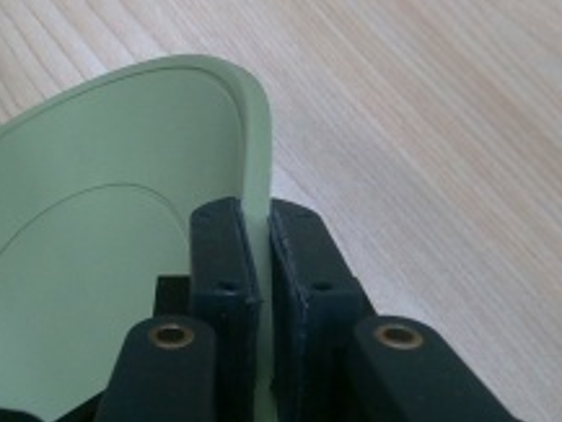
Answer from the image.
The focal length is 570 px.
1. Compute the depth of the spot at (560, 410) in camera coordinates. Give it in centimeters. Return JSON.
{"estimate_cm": 17.0}
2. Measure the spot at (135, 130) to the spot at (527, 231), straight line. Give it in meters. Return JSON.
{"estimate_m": 0.125}
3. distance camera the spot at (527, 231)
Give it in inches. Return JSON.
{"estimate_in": 7.4}
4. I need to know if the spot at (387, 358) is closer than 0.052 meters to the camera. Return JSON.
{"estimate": false}
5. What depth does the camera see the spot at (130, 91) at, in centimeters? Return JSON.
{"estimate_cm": 17.0}
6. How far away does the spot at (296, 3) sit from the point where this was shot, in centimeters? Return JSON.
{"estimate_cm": 21.5}
